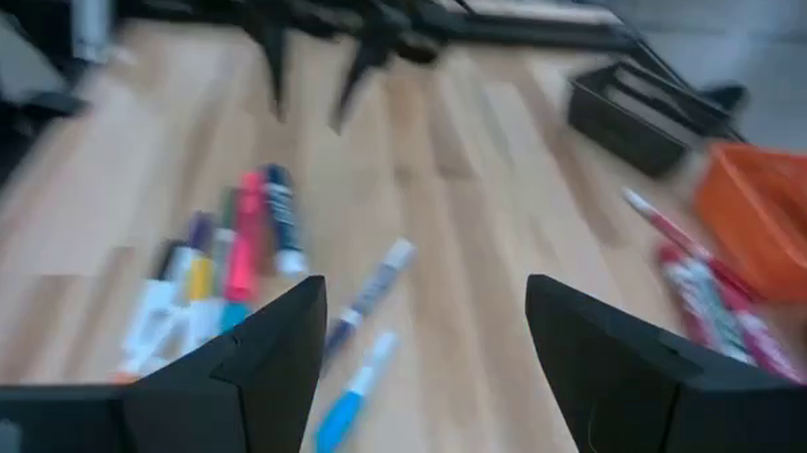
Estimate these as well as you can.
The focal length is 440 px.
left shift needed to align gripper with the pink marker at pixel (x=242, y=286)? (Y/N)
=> Y
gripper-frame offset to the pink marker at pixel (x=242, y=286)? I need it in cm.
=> left: 10.9 centimeters; down: 9.6 centimeters; forward: 16.6 centimeters
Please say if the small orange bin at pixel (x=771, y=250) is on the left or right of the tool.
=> right
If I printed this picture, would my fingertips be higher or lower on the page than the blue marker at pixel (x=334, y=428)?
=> higher
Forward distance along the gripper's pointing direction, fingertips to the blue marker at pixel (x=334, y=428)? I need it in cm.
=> roughly 9.2 centimeters
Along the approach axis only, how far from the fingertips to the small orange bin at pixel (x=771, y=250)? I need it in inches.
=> roughly 8.3 inches
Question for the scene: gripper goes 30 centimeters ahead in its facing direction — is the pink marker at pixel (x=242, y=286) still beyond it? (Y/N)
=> N
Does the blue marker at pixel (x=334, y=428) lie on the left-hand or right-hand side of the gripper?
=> left
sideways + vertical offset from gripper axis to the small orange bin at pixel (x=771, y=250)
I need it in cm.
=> right: 29.3 centimeters; down: 9.0 centimeters
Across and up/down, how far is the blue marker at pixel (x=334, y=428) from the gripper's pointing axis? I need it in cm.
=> left: 3.9 centimeters; down: 14.5 centimeters
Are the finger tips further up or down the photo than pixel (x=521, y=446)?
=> up
